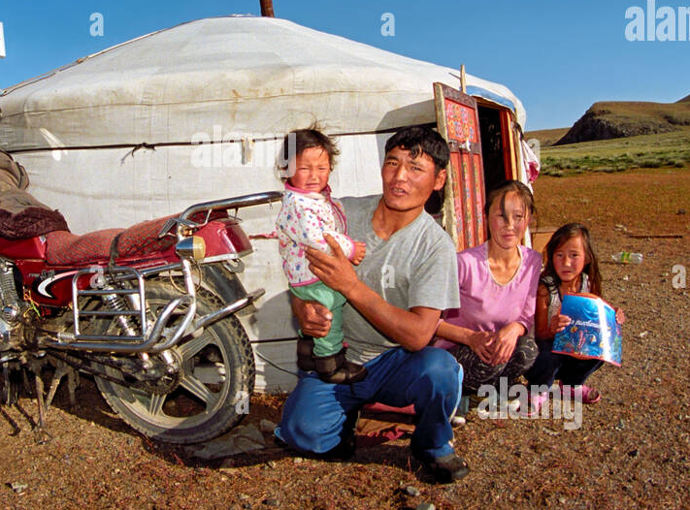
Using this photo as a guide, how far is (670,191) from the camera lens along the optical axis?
61.8 feet

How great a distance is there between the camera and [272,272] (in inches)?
175

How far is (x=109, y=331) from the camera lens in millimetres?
3277

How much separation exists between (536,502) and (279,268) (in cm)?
207

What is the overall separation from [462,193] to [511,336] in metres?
2.28

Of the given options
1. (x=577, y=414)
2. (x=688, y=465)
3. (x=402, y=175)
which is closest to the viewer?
(x=402, y=175)

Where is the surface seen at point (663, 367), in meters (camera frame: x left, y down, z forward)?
(-2.01, 0.71, 4.80)

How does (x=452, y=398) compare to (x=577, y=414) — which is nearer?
(x=452, y=398)

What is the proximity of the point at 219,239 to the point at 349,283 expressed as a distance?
797 mm

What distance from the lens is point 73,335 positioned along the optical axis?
3228 mm

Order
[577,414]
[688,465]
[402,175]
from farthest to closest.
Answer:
1. [577,414]
2. [688,465]
3. [402,175]

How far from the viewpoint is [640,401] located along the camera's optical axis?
4186 mm

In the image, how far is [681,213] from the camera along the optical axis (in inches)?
534

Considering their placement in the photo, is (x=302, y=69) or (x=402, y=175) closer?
(x=402, y=175)

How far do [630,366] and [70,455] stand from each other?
11.6 feet

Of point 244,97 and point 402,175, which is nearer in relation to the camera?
point 402,175

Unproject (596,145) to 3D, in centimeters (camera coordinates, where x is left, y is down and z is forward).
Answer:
(-1970, -886, 5706)

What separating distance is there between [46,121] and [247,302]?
2337 mm

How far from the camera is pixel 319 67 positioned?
4.38 meters

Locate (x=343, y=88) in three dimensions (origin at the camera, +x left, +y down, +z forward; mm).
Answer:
(17, -1083, 4377)

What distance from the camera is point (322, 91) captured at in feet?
14.3

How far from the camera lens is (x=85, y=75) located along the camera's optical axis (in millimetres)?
4780

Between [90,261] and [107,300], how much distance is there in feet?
0.69
